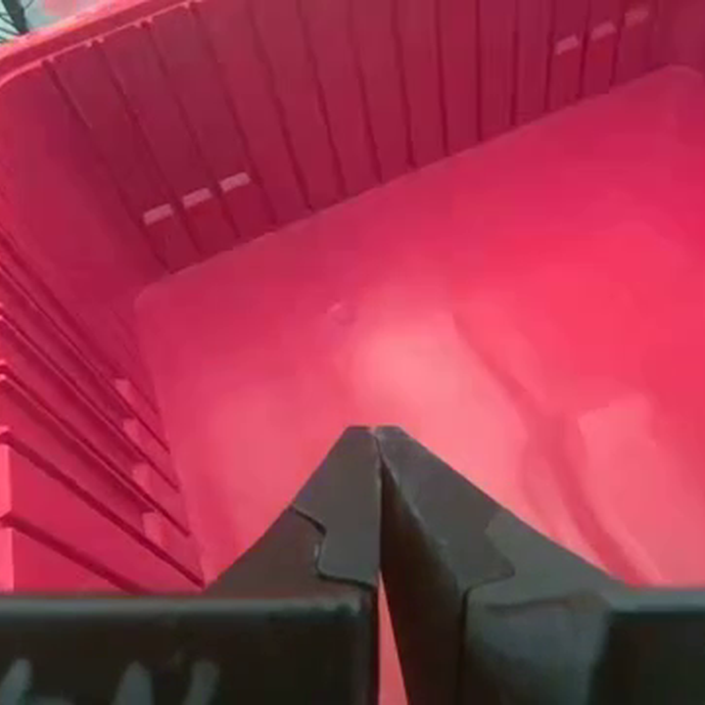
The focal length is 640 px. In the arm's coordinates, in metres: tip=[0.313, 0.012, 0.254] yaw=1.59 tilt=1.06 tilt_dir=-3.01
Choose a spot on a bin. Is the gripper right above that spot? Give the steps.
Bin: pixel (486, 294)
Where the gripper would land: below the picture
Error right in the picture ≈ 0.057 m
Error up in the picture ≈ 0.272 m
Picture right, in the arm's axes = (cos(yaw), sin(yaw)) = (cos(1.59), sin(1.59)) = (-0.019, 1.000)
Picture up, in the arm's axes = (-sin(yaw), cos(yaw)) = (-1.000, -0.019)
Move = error right * picture right + error up * picture up = 0.057 * (-0.019, 1.000) + 0.272 * (-1.000, -0.019) = (-0.273, 0.052) m
Goal = tip + move = (0.313, 0.012) + (-0.273, 0.052) = (0.040, 0.064) m
Distance to move = sqrt((-0.273)^2 + 0.052^2) = 0.278 m
Lined up (within 0.02 m)? 0.278 >= 0.02, so no
